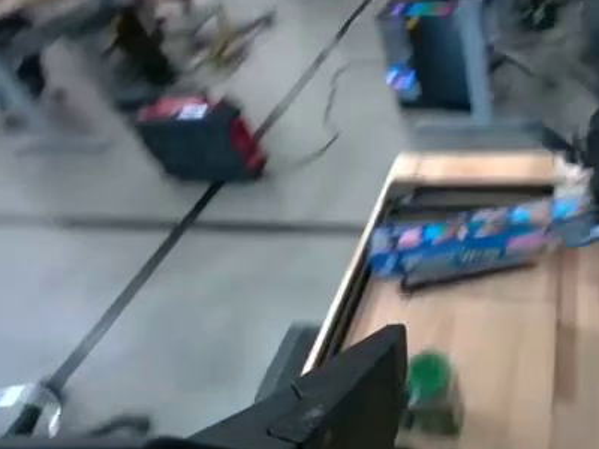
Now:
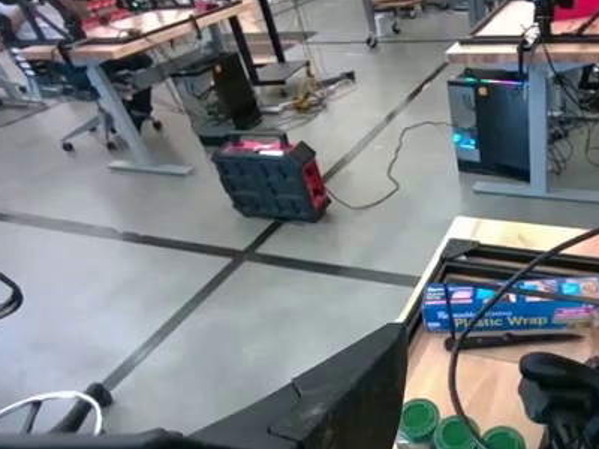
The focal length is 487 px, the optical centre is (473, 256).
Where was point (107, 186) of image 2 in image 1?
[14, 168]
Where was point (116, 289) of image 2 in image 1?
[48, 279]
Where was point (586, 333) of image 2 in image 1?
[539, 260]
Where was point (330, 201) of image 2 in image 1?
[267, 157]
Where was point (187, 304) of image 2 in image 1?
[132, 284]
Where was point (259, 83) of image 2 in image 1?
[167, 37]
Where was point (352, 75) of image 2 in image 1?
[270, 18]
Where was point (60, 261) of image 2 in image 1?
out of view
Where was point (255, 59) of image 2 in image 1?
[158, 6]
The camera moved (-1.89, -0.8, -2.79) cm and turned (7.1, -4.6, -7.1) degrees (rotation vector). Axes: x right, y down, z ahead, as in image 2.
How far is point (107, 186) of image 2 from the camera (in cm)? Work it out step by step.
Same point in image 1: (14, 168)
Lens distortion: small
Without the rotation = (14, 168) rotated by (-7.1, 4.6, 7.1) degrees = (100, 184)
Parallax in x = 100 - 107 = -7 px, too small to triangulate
Depth by eye ≈ 313.3 cm
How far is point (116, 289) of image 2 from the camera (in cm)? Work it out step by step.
Same point in image 1: (48, 279)
Lens distortion: too large to triangulate
Depth by eye ≈ 225.8 cm
